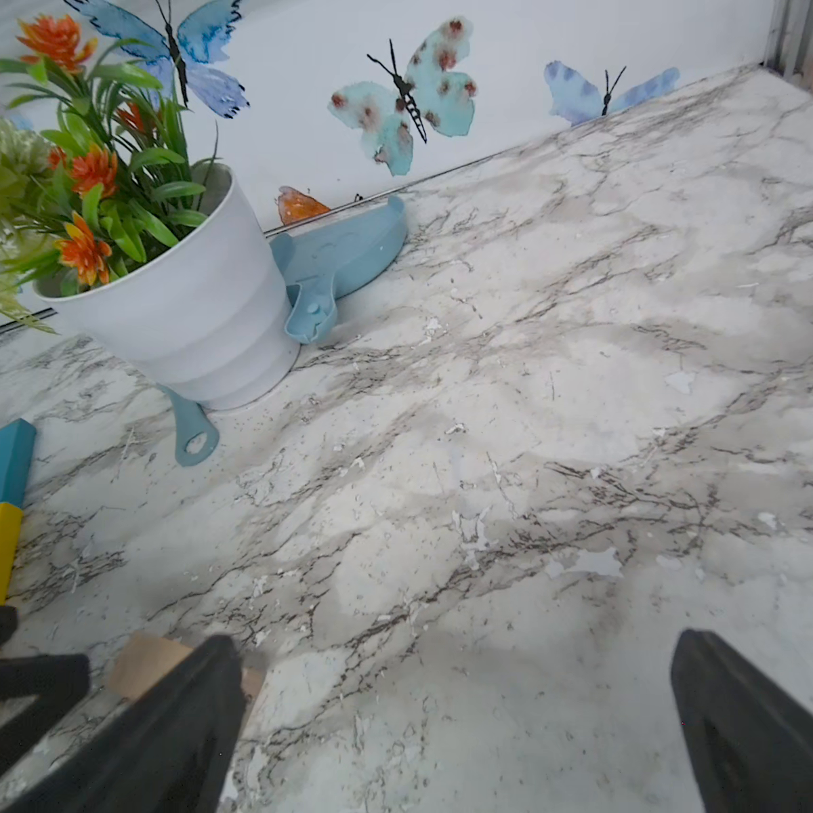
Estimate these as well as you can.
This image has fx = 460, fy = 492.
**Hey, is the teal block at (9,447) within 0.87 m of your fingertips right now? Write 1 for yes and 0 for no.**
1

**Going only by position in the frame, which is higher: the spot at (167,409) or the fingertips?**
the spot at (167,409)

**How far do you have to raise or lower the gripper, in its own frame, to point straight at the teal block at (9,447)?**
0.096 m down

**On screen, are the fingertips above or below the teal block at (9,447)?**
below

